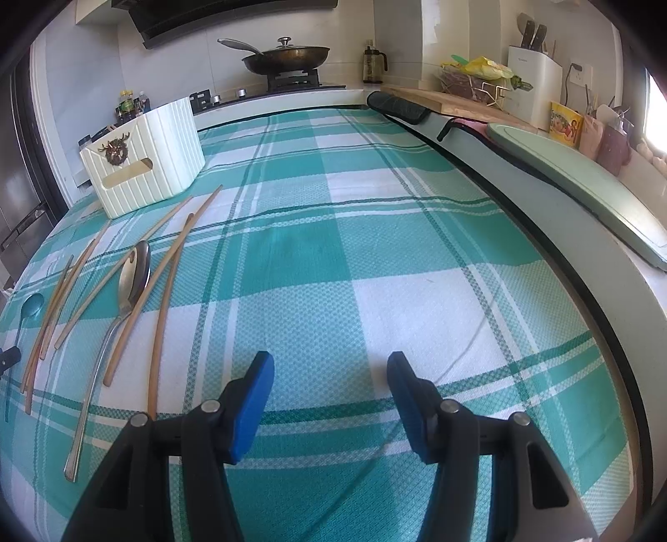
(1) in the picture how much farther away the surface at [210, 330] is than the surface at [528, 372]
[cm] Use a full sentence.
Solution: The surface at [210, 330] is farther from the camera than the surface at [528, 372] by 3.7 cm.
(2) Where along the depth axis is the surface at [433, 372], counting from the camera, in cm? Use a full sentence.
Solution: The distance between the lens and the surface at [433, 372] is 11.8 cm.
(3) Find the distance between the surface at [390, 425] and the camera. [cm] Use a full sentence.
Solution: By my estimate, the surface at [390, 425] is 10.3 cm from the camera.
(4) What distance separates the surface at [385, 392] from the camera, in cm? Use a full sentence.
Solution: The camera is separated from the surface at [385, 392] by 11.4 cm.
(5) Next: depth of the surface at [323, 213] minus depth of the surface at [448, 323]. [cm] Use a full sentence.
Solution: Along the optical axis, the surface at [323, 213] is offset behind the surface at [448, 323] by 8.0 cm.
(6) The surface at [448, 323] and the surface at [210, 330]: distance, in cm? Use a full sentence.
Solution: Going straight from the surface at [448, 323] to the surface at [210, 330] covers 14.2 cm.
